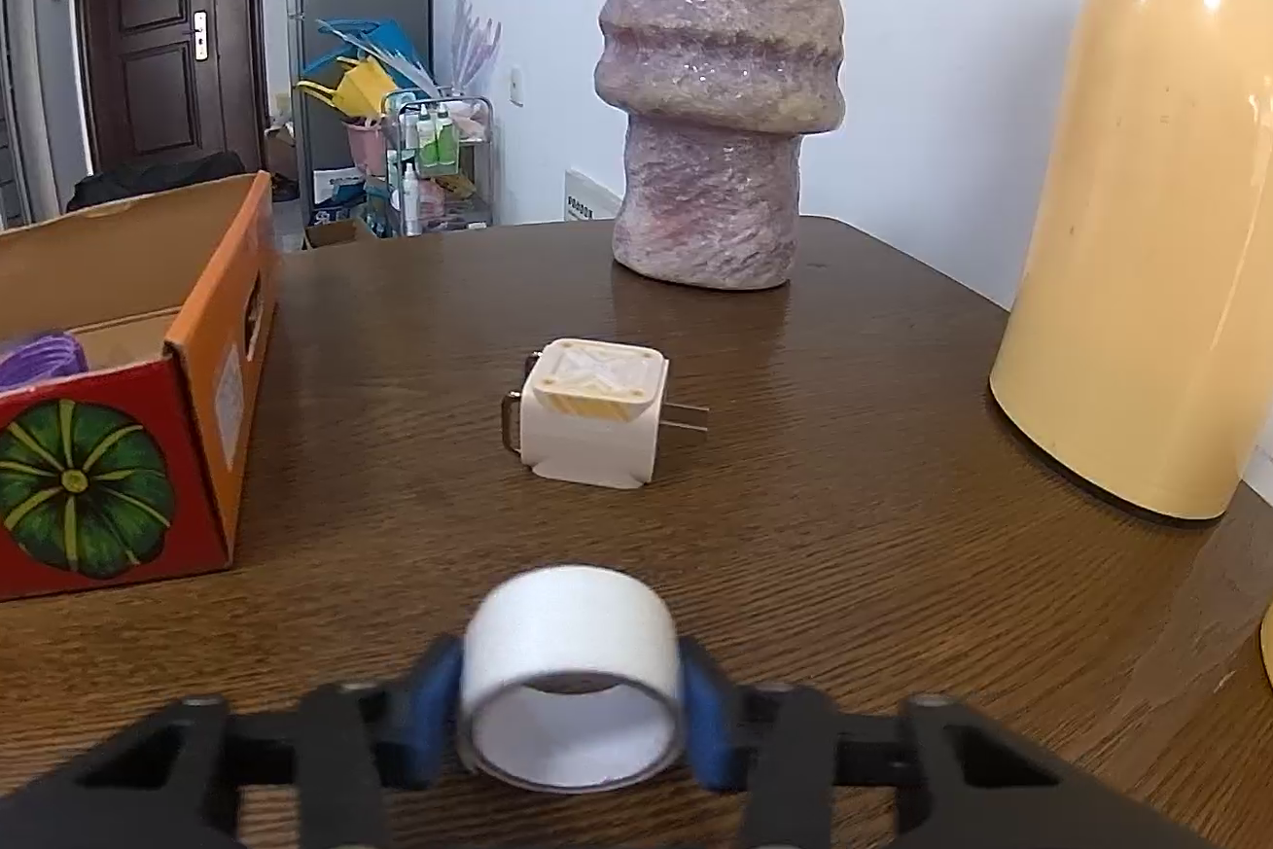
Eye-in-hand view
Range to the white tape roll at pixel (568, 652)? Somewhere near 0.113 m.
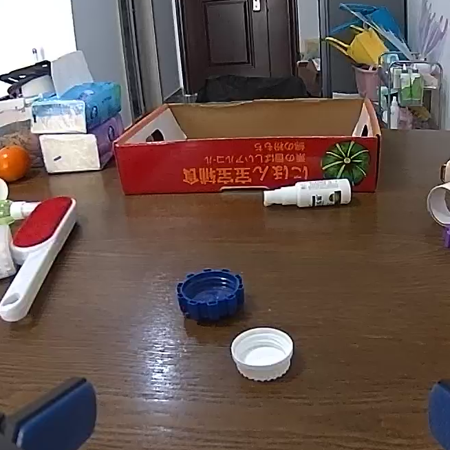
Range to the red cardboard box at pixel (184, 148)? Somewhere near 0.615 m.
